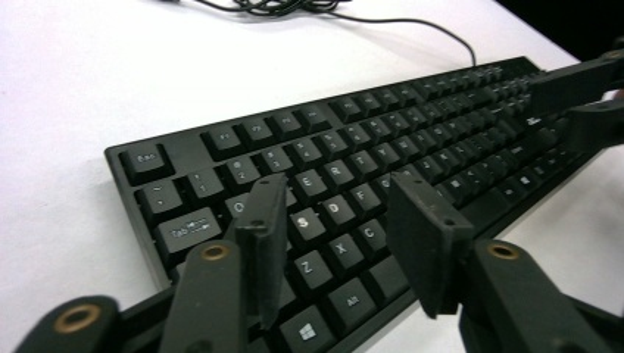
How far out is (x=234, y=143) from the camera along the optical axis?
0.531 feet

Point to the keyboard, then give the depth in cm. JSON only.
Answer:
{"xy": [383, 133], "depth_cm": 20.2}

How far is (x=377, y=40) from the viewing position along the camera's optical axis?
12.84 inches

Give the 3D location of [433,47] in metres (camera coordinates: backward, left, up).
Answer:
(-0.353, -0.135, 0.143)

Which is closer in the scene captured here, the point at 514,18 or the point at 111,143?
the point at 111,143

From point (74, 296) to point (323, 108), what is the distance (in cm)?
15.6

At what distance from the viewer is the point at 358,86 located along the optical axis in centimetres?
26.7

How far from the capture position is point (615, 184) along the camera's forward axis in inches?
11.54

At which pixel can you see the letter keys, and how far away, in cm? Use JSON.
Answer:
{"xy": [339, 212], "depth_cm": 15.8}

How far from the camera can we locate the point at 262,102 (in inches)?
8.69

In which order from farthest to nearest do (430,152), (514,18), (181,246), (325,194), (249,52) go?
(514,18) > (249,52) > (430,152) > (325,194) > (181,246)

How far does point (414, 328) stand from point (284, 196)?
4.27 inches

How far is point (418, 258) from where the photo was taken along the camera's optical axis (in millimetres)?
84

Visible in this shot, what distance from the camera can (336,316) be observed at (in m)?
0.13

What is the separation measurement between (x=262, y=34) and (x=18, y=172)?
197 mm

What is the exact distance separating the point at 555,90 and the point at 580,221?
0.11 metres

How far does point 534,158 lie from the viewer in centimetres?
25.0

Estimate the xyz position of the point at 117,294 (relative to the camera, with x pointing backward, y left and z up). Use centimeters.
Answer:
(-12.8, 7.9, -4.8)

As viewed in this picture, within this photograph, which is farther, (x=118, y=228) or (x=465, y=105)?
(x=465, y=105)
